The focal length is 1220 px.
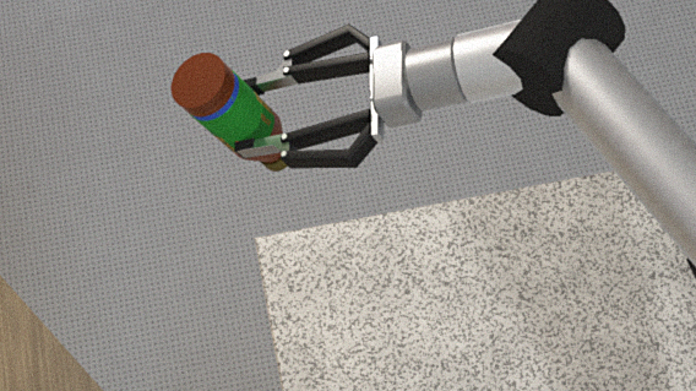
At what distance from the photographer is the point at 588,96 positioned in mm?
828

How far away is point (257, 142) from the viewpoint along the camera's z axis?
3.127 ft

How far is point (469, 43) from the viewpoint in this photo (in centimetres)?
88.4

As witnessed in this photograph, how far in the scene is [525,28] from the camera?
859 millimetres

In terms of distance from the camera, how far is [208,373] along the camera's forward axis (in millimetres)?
2097

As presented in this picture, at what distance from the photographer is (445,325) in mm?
1217

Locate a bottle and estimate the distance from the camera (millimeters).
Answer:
[226,104], 923 millimeters

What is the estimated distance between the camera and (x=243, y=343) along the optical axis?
6.940 feet
